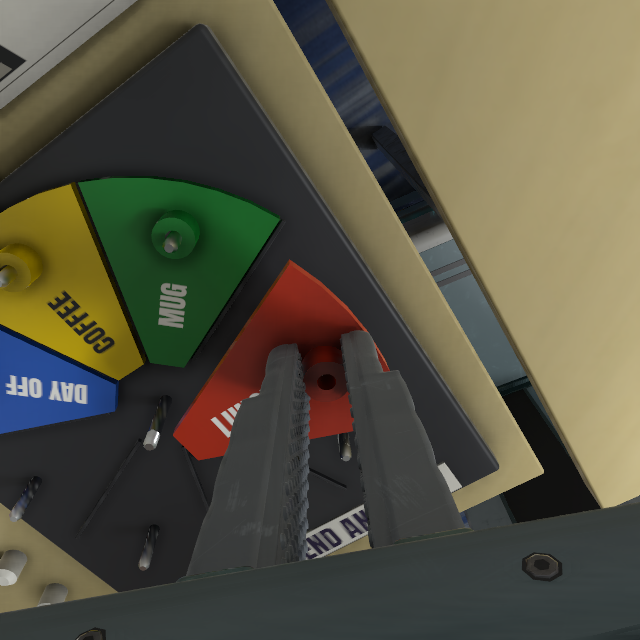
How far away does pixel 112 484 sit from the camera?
0.30 m

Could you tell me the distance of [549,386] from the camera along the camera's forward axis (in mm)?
308

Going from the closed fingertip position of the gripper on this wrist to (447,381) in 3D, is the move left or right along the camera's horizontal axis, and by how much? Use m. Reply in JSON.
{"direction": "right", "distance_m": 0.071}

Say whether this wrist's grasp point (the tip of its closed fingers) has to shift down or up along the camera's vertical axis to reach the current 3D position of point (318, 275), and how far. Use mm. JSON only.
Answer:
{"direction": "up", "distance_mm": 39}

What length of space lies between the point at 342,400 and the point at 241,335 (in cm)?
5.0

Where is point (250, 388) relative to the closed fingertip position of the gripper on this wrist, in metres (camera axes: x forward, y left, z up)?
(0.005, 0.030, -0.009)

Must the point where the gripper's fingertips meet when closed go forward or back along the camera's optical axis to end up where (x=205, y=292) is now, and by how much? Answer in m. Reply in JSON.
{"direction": "forward", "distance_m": 0.039}

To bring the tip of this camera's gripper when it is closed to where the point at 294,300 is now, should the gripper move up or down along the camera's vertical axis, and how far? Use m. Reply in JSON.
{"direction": "up", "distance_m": 0.025}

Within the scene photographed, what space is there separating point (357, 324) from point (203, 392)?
2.65 inches

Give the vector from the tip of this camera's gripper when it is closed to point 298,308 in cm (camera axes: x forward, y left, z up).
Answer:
(-0.9, 1.0, 2.2)

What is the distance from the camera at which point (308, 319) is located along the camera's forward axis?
7.89 inches

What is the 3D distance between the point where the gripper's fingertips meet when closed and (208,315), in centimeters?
7.3

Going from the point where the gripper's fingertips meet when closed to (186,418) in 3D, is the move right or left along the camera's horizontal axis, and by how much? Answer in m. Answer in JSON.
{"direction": "left", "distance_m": 0.056}

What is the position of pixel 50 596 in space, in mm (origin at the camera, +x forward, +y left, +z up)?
(353, 179, -183)

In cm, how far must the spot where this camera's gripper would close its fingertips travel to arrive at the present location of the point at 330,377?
0.5

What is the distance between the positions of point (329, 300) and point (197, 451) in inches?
3.47

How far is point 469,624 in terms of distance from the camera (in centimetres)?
6.0

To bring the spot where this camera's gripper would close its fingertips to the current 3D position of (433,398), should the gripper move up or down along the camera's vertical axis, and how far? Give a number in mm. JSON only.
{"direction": "down", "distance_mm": 24}

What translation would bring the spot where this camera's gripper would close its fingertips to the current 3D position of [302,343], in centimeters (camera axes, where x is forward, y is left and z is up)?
(-0.3, 0.9, 0.9)

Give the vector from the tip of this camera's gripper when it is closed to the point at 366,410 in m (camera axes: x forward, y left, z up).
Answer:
(-0.070, -0.010, -0.005)
